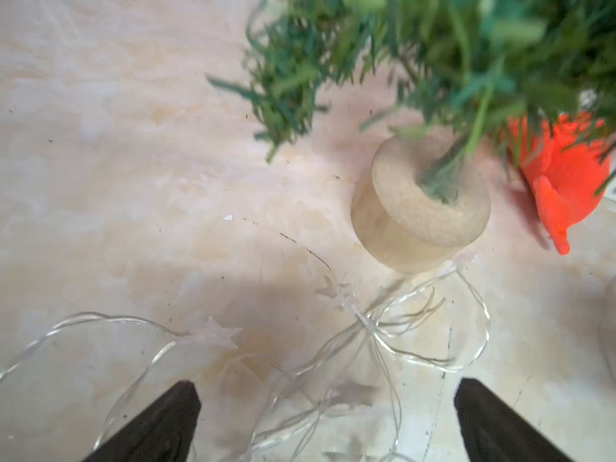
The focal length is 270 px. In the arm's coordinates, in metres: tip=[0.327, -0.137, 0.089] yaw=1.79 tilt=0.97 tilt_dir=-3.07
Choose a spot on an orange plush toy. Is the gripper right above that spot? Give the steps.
Orange plush toy: pixel (566, 174)
Where the gripper would land: (295, 393)
Gap right in the image ≈ 0.236 m
Gap up in the image ≈ 0.169 m
Image right, in the arm's axes = (cos(yaw), sin(yaw)) = (cos(1.79), sin(1.79)) = (-0.217, 0.976)
Image up, in the arm's axes = (-sin(yaw), cos(yaw)) = (-0.976, -0.217)
Move = gap right × image right + gap up × image up = 0.236 × (-0.217, 0.976) + 0.169 × (-0.976, -0.217) = (-0.216, 0.194) m
Target = tip + move = (0.327, -0.137) + (-0.216, 0.194) = (0.111, 0.057) m
Distance to move = √((-0.216)² + 0.194²) = 0.290 m
Lined up (within 0.02 m)? 0.290 ≥ 0.02, so no
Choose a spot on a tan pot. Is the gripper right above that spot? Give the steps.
Tan pot: pixel (412, 231)
Where the gripper would land: (295, 393)
Gap right in the image ≈ 0.065 m
Gap up in the image ≈ 0.088 m
Image right, in the arm's axes = (cos(yaw), sin(yaw)) = (cos(1.79), sin(1.79)) = (-0.217, 0.976)
Image up, in the arm's axes = (-sin(yaw), cos(yaw)) = (-0.976, -0.217)
Move = gap right × image right + gap up × image up = 0.065 × (-0.217, 0.976) + 0.088 × (-0.976, -0.217) = (-0.100, 0.044) m
Target = tip + move = (0.327, -0.137) + (-0.100, 0.044) = (0.227, -0.093) m
Distance to move = √((-0.100)² + 0.044²) = 0.109 m
Lined up (within 0.02 m)? 0.109 ≥ 0.02, so no
